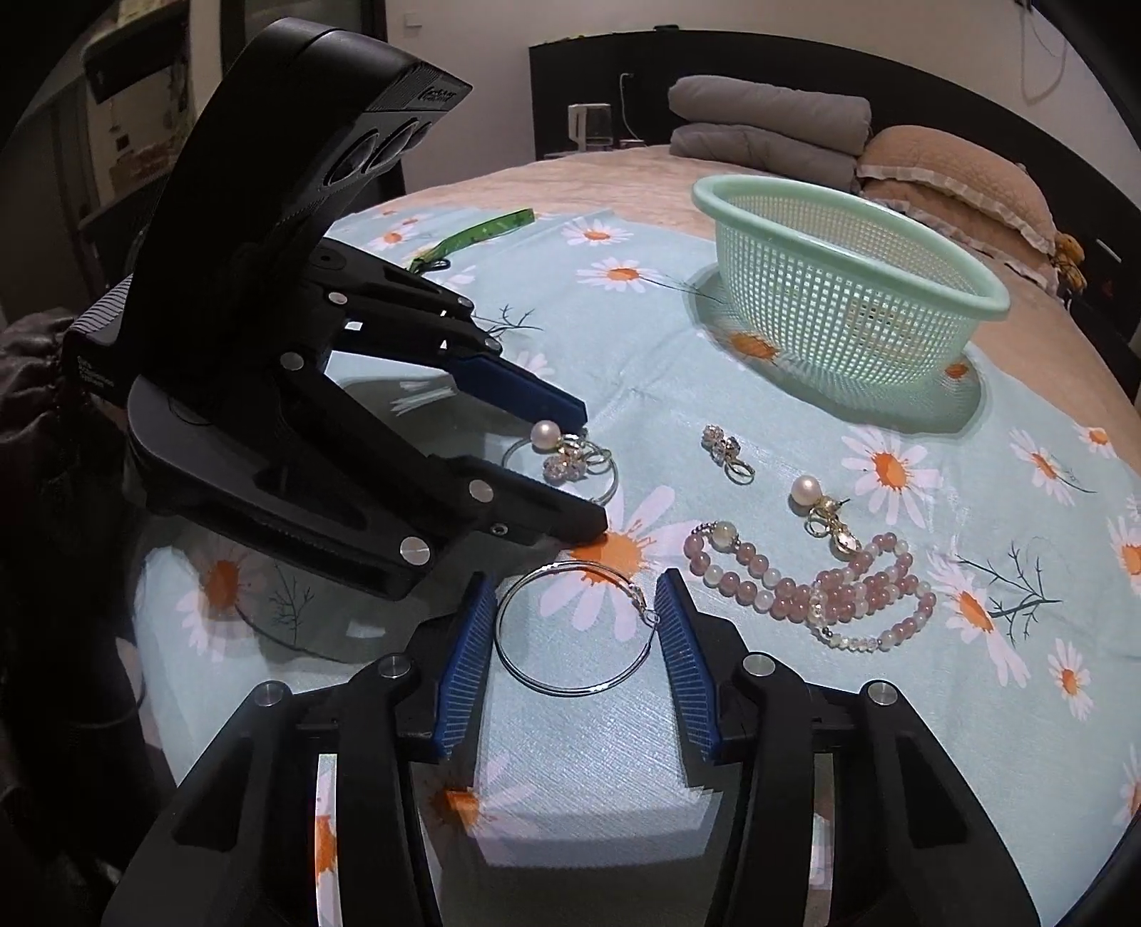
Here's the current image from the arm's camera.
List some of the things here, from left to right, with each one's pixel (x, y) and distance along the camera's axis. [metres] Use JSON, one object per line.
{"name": "green strap", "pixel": [435, 259], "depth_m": 0.330}
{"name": "pearl earring", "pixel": [724, 450], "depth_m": 0.168}
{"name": "gray folded blanket", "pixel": [749, 146], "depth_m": 0.951}
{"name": "pearl earring", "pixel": [823, 520], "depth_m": 0.142}
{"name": "light green plastic basket", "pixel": [844, 287], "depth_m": 0.146}
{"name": "pink bead bracelet", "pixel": [878, 575], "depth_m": 0.123}

